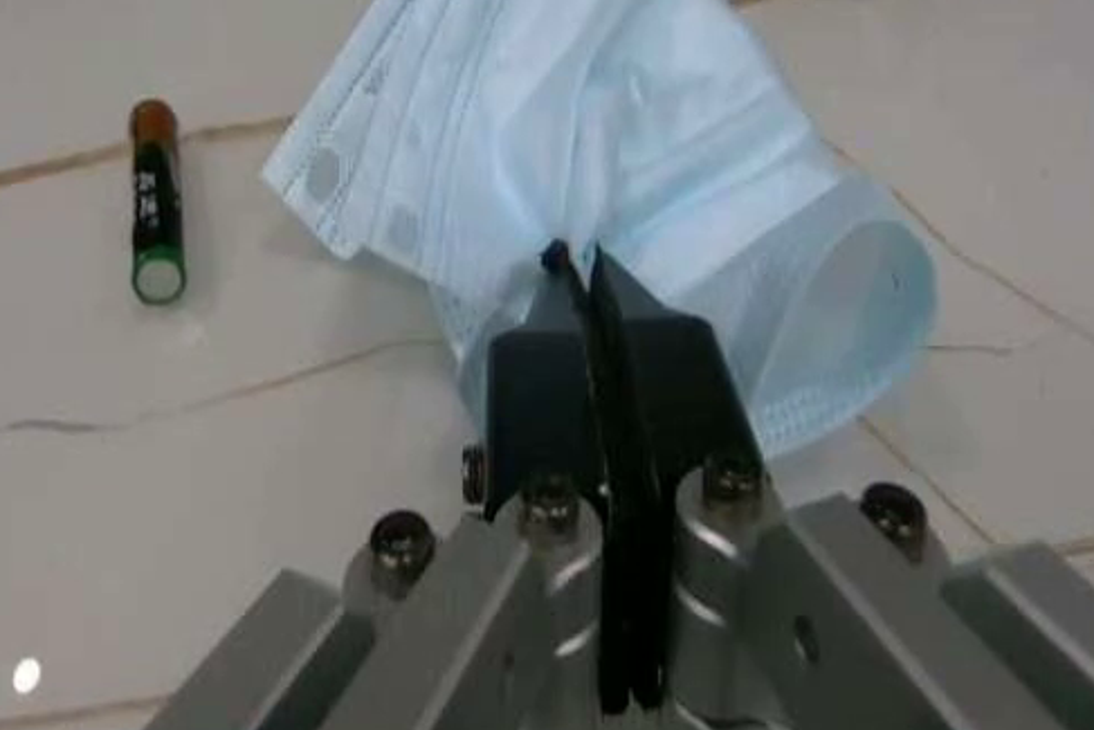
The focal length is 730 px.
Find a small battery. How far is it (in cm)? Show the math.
Position in the image: (156, 201)
Edge pixels: (155, 99), (158, 304)
Size in pixels = sqrt((158 - 155)^2 + (304 - 99)^2) = 205 px
True size ≈ 4.2 cm
Depth = focal length * true size / size in pixels = 730 * 4.2 / 205 = 15.0 cm
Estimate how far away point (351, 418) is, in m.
0.117
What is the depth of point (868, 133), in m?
0.142
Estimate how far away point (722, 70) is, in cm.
14.1
